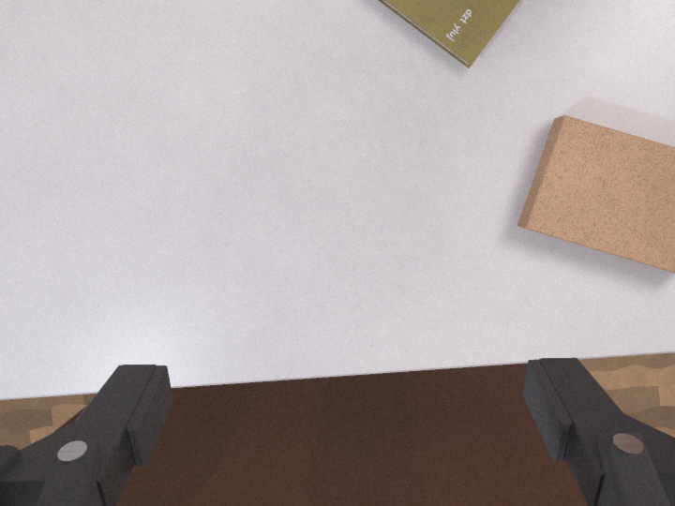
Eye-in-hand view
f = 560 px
* **distance from camera to the box near column 605, row 192:** 36 centimetres
* **distance from camera to the spot at column 409, row 70:** 38 centimetres
* **distance from camera to the spot at column 277, row 291:** 40 centimetres
* **distance from camera to the spot at column 301, row 242:** 40 centimetres
* **distance from camera to the spot at column 535, row 79:** 37 centimetres
* **distance from camera to the spot at column 669, row 384:** 134 centimetres
